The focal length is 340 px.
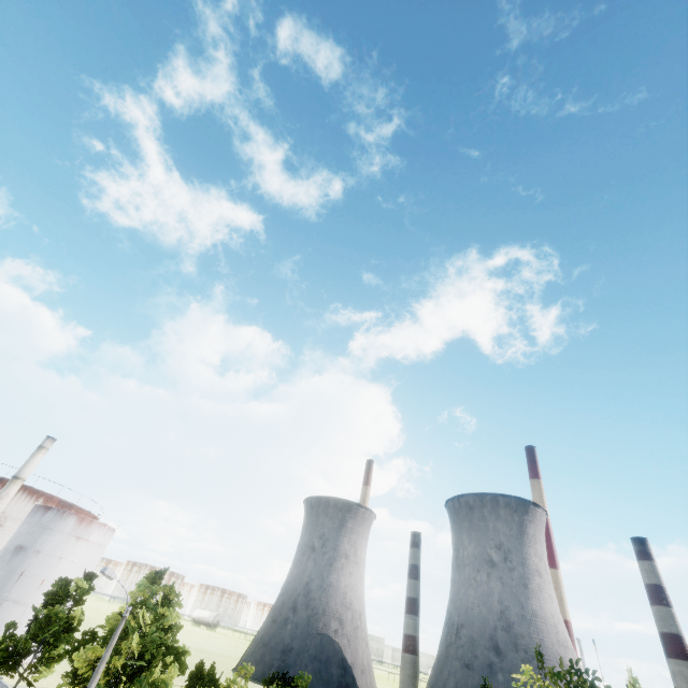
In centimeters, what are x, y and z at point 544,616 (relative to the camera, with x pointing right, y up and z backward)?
(3974, -5402, -6819)

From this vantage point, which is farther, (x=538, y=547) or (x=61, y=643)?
(x=538, y=547)

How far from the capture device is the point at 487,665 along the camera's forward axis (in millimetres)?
62812

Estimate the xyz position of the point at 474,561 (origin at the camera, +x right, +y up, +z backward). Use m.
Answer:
(29.40, -49.00, -77.44)

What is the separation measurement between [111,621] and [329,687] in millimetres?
81164

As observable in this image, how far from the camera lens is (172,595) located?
23562 mm

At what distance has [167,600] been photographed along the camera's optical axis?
2341 centimetres

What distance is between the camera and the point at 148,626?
21.6 m

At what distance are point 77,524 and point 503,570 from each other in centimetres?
8101

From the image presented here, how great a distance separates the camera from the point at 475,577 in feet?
246

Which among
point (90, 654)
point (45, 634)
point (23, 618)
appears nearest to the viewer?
point (90, 654)

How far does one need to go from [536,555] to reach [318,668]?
183 ft

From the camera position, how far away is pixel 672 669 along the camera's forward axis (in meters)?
60.0

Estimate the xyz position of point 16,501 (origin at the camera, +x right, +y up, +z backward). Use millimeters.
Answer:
(-71189, -34250, -74812)

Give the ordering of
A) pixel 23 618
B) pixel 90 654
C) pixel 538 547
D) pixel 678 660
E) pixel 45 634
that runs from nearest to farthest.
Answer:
pixel 90 654, pixel 45 634, pixel 23 618, pixel 678 660, pixel 538 547

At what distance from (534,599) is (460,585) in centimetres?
1463

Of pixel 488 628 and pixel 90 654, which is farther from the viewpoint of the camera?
pixel 488 628

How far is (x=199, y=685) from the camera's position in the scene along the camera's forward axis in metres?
17.6

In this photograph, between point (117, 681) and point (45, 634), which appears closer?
point (117, 681)

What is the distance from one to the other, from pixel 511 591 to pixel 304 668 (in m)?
49.6

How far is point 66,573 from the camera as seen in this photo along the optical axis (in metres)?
51.1

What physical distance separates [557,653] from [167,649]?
242 feet

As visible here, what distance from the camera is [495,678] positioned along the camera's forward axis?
200 feet
